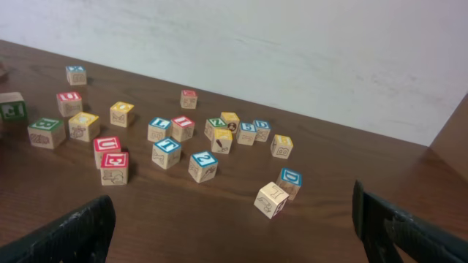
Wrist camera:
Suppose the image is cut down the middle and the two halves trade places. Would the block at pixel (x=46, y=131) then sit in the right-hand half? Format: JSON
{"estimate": "yes"}
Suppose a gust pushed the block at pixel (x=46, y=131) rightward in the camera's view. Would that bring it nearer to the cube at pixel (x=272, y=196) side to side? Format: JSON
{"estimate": "yes"}
